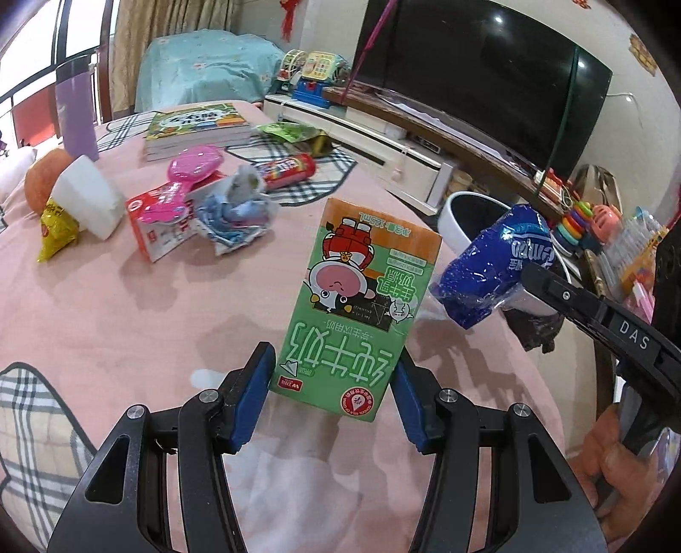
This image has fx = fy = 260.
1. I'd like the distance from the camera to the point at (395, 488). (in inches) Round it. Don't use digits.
Four inches
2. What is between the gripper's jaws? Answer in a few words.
A green and orange box
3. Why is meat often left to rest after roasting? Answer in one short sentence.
Resting helps the meat keep more of its juices when it is cut.
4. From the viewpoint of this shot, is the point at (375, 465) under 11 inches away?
Yes
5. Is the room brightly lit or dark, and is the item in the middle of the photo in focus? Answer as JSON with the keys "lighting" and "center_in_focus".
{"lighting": "bright", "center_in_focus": true}
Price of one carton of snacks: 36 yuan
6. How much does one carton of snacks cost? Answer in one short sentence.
One carton of snacks costs 36 yuan.
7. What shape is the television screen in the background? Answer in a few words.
Rectangular
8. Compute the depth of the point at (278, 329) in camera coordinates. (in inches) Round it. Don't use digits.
Six inches
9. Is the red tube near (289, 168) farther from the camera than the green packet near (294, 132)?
No
